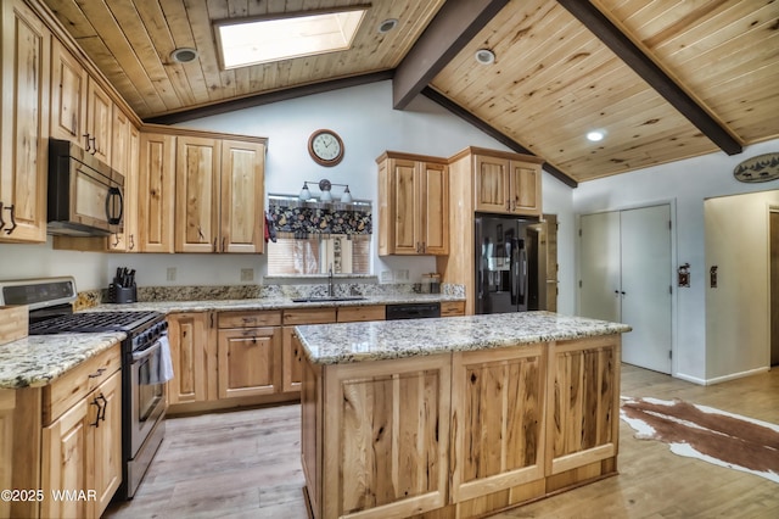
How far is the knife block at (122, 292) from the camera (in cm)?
305.1
